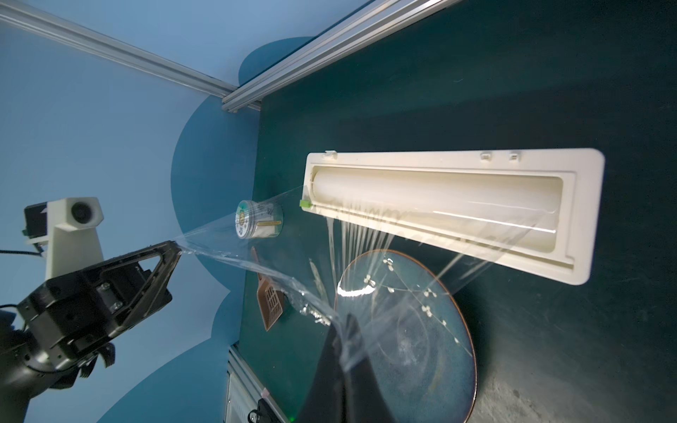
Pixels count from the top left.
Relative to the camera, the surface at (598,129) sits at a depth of 215 millimeters.
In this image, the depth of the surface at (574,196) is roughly 182 millimeters.
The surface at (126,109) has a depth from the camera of 557 millimeters.
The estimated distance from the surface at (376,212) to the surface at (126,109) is 638 millimeters.
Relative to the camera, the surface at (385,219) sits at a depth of 305 millimeters.
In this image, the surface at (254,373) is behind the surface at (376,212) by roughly 312 millimeters.
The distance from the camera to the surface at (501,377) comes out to 254 millimeters.
